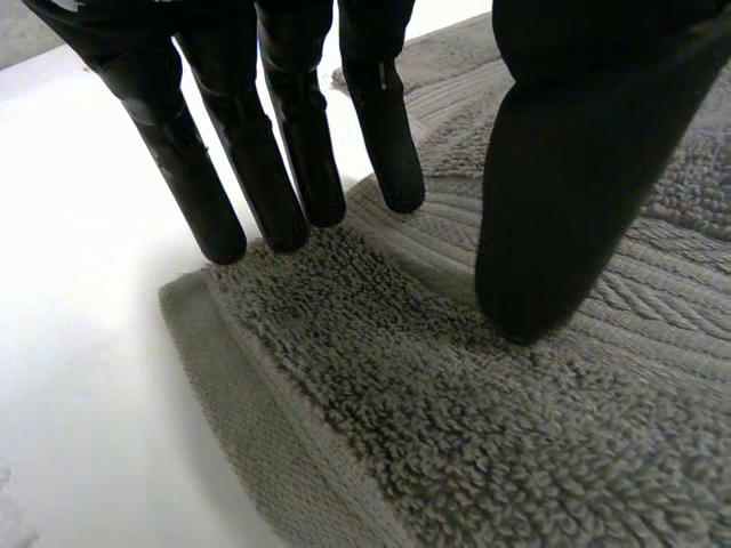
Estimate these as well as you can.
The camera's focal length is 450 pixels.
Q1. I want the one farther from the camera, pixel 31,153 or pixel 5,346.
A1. Pixel 31,153 is further away.

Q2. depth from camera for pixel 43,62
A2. Pixel 43,62 sits about 490 millimeters away.

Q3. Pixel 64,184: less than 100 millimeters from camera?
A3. Nope

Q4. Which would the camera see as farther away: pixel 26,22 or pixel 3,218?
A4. Pixel 26,22 lies farther out.

